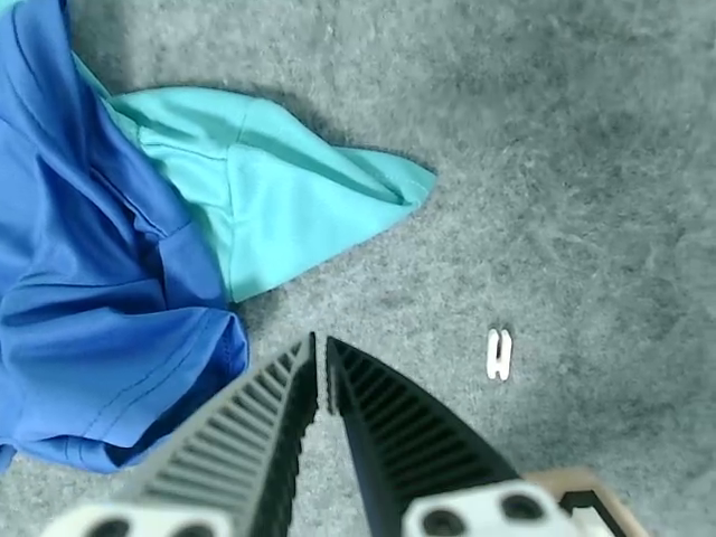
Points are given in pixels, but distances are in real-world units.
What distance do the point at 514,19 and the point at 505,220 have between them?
8.2cm

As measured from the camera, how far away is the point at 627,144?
21.3cm

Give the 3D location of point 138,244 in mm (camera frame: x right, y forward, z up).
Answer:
(-92, 214, 11)

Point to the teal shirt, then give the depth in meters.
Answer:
[281,201], 0.210 meters

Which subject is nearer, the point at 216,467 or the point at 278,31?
the point at 216,467

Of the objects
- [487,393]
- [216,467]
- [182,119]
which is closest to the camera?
[216,467]

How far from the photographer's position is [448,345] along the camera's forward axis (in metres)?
0.238

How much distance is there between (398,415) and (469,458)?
0.67 inches

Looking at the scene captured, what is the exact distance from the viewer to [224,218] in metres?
0.218

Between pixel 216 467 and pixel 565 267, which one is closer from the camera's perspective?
pixel 216 467

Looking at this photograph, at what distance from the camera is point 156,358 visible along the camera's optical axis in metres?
0.201

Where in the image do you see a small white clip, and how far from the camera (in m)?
(500, 354), 0.235 m

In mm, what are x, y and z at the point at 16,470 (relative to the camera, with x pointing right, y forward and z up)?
(-185, 275, -109)

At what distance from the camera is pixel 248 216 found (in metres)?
0.215

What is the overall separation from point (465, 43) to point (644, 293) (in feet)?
0.440

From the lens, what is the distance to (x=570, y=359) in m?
0.235

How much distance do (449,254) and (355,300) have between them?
4.8 cm

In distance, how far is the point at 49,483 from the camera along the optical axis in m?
0.275

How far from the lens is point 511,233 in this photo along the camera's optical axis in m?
0.225

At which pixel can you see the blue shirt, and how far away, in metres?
(78,291), 0.193 metres
